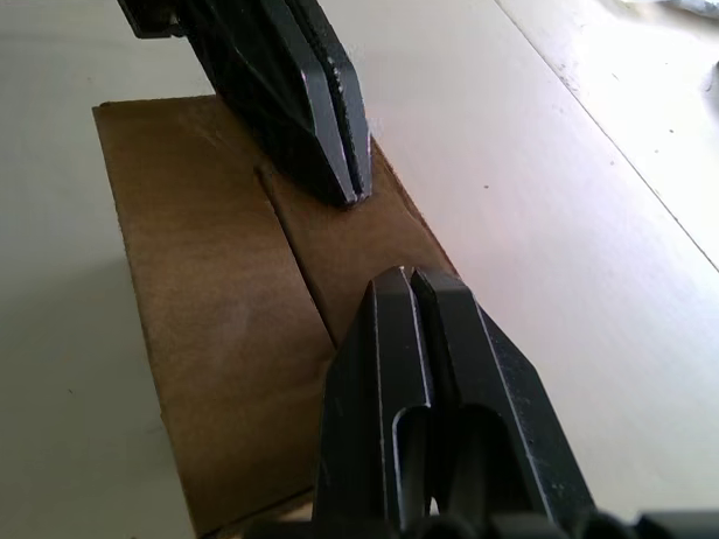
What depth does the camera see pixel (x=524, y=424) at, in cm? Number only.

5.9

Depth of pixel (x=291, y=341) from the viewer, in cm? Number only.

9.3

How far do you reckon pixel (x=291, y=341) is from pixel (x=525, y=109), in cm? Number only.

21.7

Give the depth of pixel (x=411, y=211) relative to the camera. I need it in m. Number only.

0.114

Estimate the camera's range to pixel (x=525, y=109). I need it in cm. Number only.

25.0

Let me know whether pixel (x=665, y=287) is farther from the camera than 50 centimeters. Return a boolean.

false

